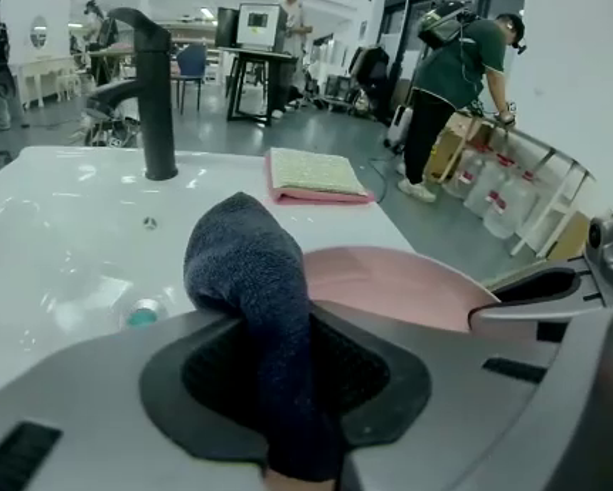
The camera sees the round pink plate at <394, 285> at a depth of 18 cm.
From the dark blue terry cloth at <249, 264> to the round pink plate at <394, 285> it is 14 cm.
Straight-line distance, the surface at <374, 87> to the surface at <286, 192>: 414 cm.
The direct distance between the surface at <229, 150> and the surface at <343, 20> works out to 454 cm.
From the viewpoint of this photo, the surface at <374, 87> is 313 cm away.
